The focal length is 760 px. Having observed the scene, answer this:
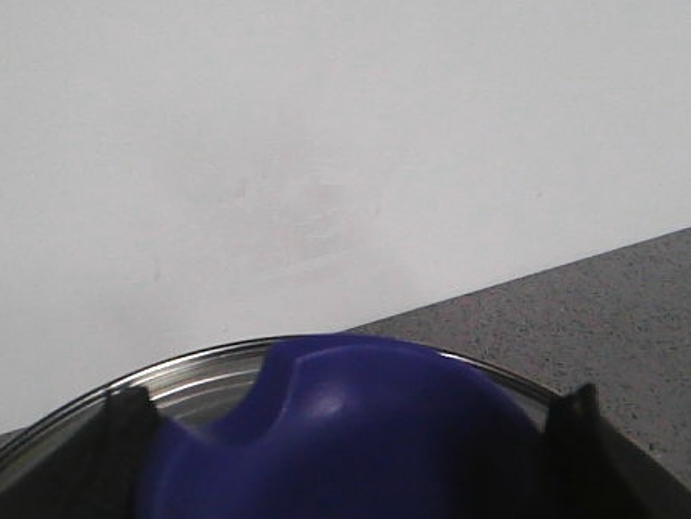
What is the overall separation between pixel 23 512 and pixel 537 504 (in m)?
0.057

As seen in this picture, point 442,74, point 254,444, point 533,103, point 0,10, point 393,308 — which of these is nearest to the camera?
point 254,444

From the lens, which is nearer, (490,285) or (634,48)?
(634,48)

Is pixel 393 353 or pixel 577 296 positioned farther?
pixel 577 296

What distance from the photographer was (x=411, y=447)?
0.114 metres

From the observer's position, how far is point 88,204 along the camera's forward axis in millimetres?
351

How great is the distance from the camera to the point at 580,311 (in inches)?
18.80

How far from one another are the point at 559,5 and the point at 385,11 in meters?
0.109

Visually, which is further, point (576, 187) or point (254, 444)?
point (576, 187)

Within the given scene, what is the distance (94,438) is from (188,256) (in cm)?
30.2

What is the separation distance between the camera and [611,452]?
0.092m

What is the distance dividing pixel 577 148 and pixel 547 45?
7.8 centimetres

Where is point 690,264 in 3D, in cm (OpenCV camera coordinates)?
(23.7, 0.3, 52.2)

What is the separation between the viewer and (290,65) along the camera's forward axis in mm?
361

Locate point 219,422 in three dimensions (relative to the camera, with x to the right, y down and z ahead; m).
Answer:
(-0.019, 0.024, 0.114)

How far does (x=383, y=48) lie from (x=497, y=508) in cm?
30.8

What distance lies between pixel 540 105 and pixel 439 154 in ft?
0.232

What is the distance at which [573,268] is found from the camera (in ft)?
1.696

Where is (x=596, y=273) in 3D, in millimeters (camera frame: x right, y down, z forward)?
(170, 9, 513)

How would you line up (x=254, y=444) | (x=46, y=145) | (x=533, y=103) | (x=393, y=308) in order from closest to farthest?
(x=254, y=444) → (x=46, y=145) → (x=533, y=103) → (x=393, y=308)

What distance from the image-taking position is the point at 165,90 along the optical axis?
1.118 feet

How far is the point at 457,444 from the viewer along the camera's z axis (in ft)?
0.373

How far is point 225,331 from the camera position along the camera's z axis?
0.423 metres
